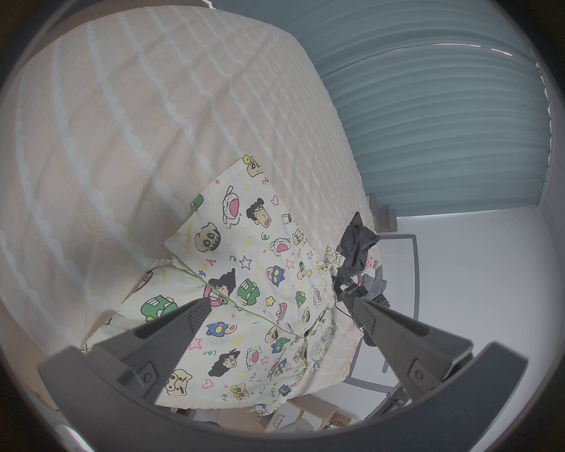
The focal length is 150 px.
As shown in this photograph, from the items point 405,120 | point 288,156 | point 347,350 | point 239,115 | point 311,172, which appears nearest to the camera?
point 239,115

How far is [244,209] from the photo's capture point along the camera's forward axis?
262 millimetres

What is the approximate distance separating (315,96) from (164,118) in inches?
29.34

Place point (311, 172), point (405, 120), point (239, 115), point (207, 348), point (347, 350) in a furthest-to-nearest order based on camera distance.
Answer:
point (405, 120) → point (347, 350) → point (311, 172) → point (239, 115) → point (207, 348)

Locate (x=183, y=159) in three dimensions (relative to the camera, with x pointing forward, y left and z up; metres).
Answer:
(0.185, 0.142, 0.096)

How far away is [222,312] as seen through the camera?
0.198m

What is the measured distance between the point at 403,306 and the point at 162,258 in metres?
1.546

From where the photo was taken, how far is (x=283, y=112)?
384 millimetres

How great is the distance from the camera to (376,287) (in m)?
0.887

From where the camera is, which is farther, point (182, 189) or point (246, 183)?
point (246, 183)

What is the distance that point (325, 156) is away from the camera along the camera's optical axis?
59.3 centimetres

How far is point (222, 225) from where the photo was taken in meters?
0.230

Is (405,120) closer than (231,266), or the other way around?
(231,266)

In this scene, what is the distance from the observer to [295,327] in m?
0.339

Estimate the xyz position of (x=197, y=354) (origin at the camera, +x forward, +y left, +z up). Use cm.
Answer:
(16.9, 12.8, -19.5)

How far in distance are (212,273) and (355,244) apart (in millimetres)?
652

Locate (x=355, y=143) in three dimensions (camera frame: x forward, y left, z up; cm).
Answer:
(122.2, -68.0, 76.3)

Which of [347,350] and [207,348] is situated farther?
[347,350]

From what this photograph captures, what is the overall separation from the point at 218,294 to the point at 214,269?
4.1 centimetres

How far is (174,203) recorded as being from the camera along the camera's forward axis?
0.583 feet

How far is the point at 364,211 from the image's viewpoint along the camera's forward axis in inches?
43.31

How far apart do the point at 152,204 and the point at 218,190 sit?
9.7cm

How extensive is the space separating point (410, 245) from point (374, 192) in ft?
2.331
